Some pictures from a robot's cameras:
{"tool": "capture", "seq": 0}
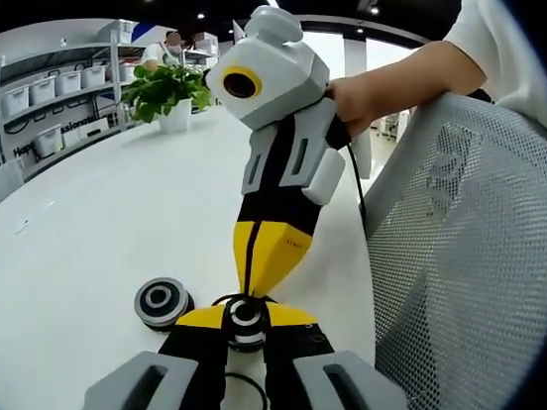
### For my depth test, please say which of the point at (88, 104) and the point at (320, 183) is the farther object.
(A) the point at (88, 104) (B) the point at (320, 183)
(A) the point at (88, 104)

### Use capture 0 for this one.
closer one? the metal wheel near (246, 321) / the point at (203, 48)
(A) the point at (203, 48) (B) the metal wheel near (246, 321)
(B) the metal wheel near (246, 321)

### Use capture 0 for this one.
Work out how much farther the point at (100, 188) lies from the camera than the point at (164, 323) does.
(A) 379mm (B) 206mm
(B) 206mm

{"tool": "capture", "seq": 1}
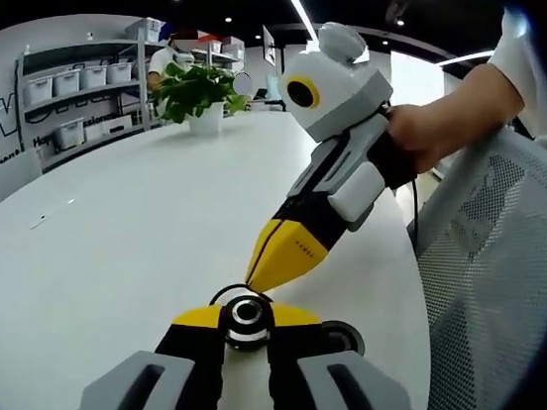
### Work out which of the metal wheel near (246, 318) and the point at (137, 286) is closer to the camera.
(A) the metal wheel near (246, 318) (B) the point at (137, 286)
(A) the metal wheel near (246, 318)

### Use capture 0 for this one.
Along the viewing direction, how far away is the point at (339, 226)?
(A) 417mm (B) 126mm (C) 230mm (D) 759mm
(C) 230mm

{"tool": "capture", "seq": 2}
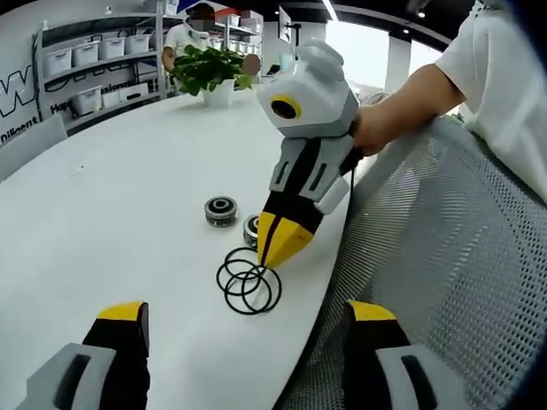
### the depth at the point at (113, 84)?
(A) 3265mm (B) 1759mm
(B) 1759mm

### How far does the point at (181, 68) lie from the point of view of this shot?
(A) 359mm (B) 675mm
(B) 675mm

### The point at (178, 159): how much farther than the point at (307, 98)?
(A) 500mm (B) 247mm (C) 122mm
(B) 247mm

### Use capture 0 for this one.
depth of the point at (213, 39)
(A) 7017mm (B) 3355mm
(B) 3355mm

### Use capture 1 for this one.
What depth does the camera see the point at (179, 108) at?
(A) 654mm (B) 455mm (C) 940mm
(A) 654mm

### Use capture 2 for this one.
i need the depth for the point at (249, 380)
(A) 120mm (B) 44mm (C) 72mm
(A) 120mm

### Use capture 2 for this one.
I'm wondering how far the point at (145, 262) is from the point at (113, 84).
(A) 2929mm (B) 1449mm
(A) 2929mm

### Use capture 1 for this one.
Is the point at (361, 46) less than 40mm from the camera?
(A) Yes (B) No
(B) No

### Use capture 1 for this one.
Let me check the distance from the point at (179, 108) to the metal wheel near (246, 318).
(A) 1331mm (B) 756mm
(B) 756mm

